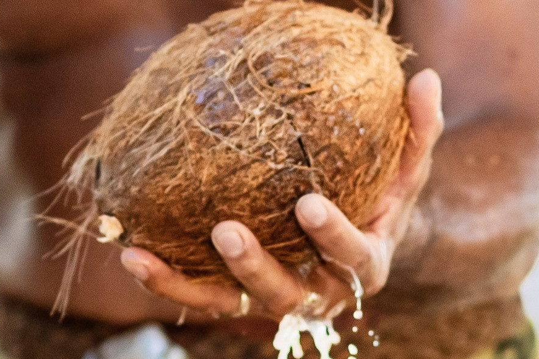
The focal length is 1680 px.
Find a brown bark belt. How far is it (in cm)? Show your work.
Pixel: (258, 355)
Opposite edges: (1, 345), (524, 324)
Apparent size = √((524 − 1)² + (345 − 324)²) = 523 px
Real size ≈ 34.5 cm
Depth = focal length × real size ÷ apparent size = 1680 × 34.5 ÷ 523 = 110.8 cm
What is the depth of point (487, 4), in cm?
107.8
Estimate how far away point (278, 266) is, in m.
0.90
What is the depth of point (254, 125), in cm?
89.0
